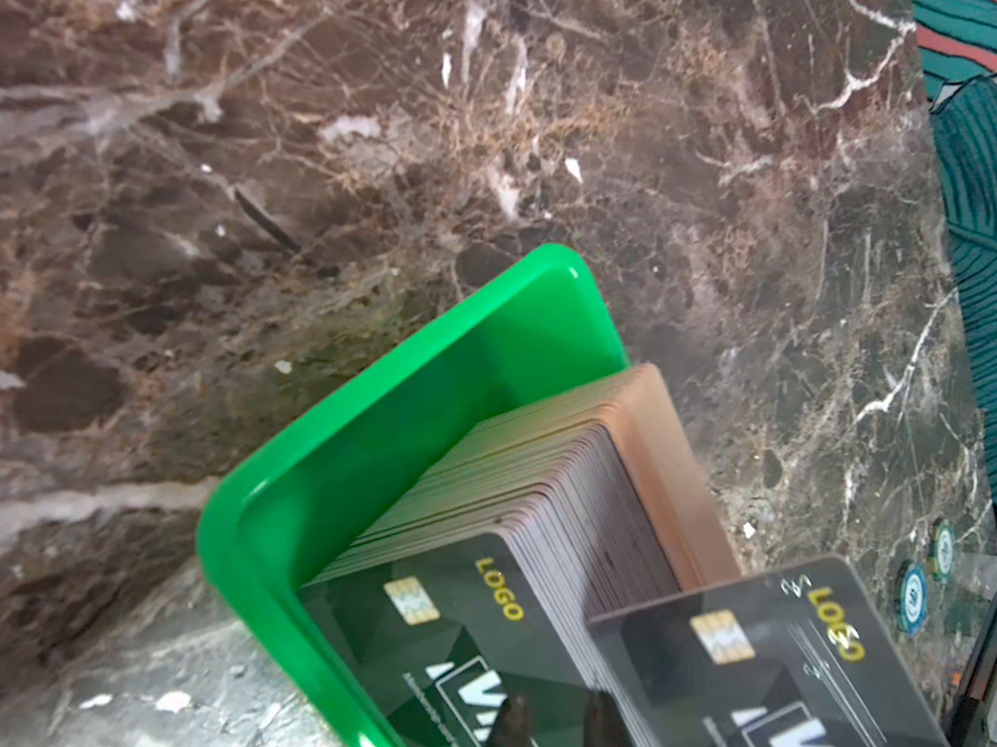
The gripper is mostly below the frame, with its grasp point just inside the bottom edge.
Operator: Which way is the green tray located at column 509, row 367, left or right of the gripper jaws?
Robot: Easy: left.
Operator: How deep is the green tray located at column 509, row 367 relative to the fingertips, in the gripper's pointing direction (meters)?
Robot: About 0.092 m.
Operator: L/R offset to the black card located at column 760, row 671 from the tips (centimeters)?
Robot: Roughly 4.0 cm right for the black card located at column 760, row 671.
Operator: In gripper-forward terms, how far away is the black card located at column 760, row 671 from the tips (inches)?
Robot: The black card located at column 760, row 671: 0.6 in.
